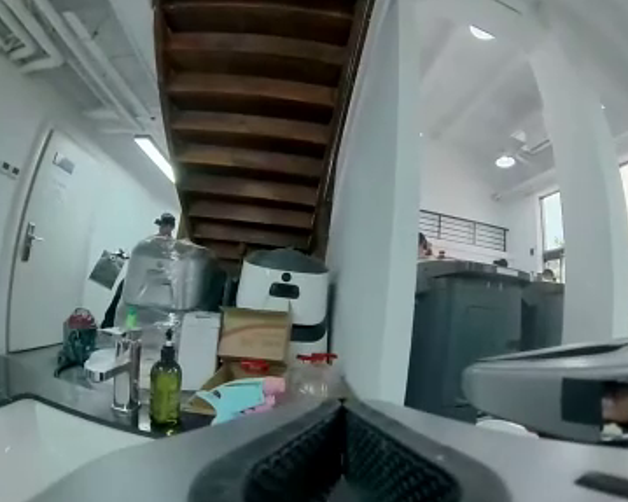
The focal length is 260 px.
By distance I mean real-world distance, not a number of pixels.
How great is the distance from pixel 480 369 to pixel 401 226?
742mm

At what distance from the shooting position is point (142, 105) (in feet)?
6.986

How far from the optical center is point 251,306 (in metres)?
1.414

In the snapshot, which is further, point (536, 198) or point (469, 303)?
point (536, 198)

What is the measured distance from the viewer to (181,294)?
1.523m

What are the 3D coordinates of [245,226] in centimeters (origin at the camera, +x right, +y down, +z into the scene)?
(-68.4, -24.8, 263.6)

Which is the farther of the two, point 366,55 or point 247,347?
point 366,55

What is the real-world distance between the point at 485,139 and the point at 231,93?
696.8 cm

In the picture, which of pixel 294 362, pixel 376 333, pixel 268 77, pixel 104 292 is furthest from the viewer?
pixel 104 292

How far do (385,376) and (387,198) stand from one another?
59.8 centimetres

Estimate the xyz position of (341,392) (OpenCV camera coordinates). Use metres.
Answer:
(0.113, 0.612, 1.039)

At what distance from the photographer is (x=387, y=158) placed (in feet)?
3.137

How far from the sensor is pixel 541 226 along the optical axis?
19.668ft

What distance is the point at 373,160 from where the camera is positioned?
3.845 feet

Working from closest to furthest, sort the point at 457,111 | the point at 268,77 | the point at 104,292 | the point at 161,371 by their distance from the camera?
1. the point at 161,371
2. the point at 268,77
3. the point at 104,292
4. the point at 457,111

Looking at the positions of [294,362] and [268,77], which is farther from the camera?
[268,77]

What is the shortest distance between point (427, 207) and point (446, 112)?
2.459 m

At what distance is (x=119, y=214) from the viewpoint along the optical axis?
119.42 inches

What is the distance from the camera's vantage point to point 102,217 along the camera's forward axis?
272.9cm

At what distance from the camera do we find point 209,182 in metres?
2.195

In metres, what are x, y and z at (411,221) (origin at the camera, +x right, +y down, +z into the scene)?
(0.317, -0.100, 0.821)

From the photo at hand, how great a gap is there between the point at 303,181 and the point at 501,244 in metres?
7.458

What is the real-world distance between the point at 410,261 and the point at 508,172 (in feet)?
28.849
